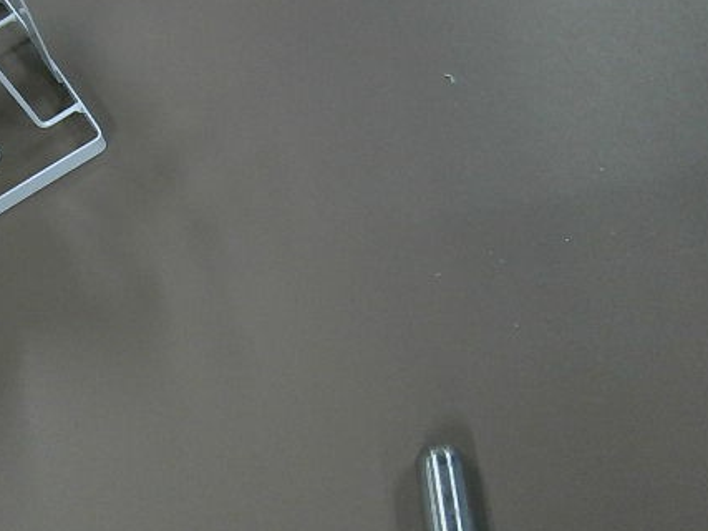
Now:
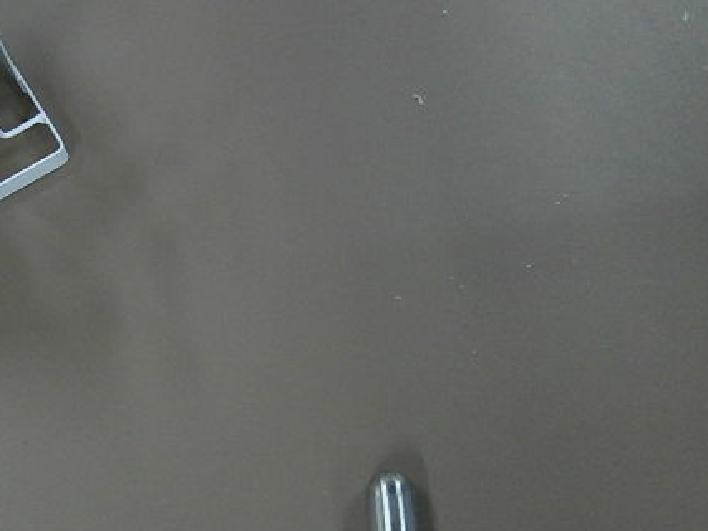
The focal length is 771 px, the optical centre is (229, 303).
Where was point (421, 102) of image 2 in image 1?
[454, 79]
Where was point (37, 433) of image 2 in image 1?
[86, 416]
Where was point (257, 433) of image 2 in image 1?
[304, 410]
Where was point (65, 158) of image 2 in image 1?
[103, 145]
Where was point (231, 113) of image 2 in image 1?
[265, 96]
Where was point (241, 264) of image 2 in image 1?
[281, 244]
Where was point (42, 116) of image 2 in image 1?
[79, 105]
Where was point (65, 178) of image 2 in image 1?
[104, 165]
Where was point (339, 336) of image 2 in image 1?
[381, 312]
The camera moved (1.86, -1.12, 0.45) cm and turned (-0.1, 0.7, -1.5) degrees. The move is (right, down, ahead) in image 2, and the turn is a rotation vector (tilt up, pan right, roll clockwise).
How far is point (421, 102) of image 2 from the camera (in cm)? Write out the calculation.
Same point in image 1: (454, 79)
Lens distortion: small
Corrected for the turn = (454, 79) rotated by (0.1, -0.7, 1.5) degrees = (450, 84)
Parallax in x = 450 - 421 = 29 px
Pixels from centre = 450 - 229 = 221 px
Depth = (focal length * move right - pixels from centre * move ahead) / parallax = (771 * 1.86 - 221 * 0.45) / 29 = (1434.06 - 99.45) / 29 = 1334.61 / 29 = 46.0 cm
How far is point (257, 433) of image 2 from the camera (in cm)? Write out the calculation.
Same point in image 1: (304, 410)
Lens distortion: small
Corrected for the turn = (304, 410) rotated by (0.1, -0.7, 1.5) degrees = (292, 410)
Parallax in x = 292 - 257 = 35 px
Pixels from centre = 292 - 229 = 63 px
Depth = (focal length * move right - pixels from centre * move ahead) / parallax = (771 * 1.86 - 63 * 0.45) / 35 = (1434.06 - 28.35) / 35 = 1405.71 / 35 = 40.2 cm
